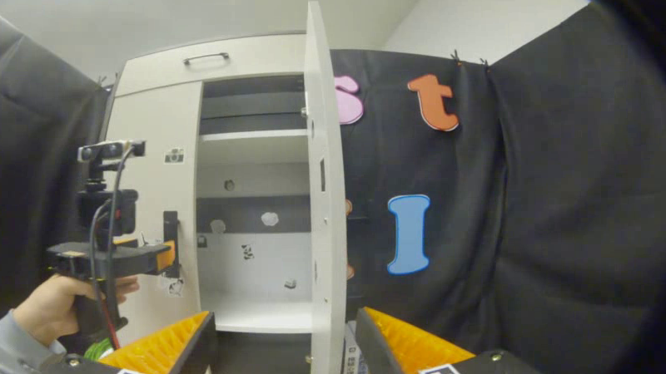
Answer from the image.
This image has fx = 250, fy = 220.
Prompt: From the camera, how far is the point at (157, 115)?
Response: about 14.9 inches

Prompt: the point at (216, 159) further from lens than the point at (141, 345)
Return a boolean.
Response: true

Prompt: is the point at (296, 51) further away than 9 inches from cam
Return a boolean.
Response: true

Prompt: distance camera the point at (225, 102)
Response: about 21.0 inches

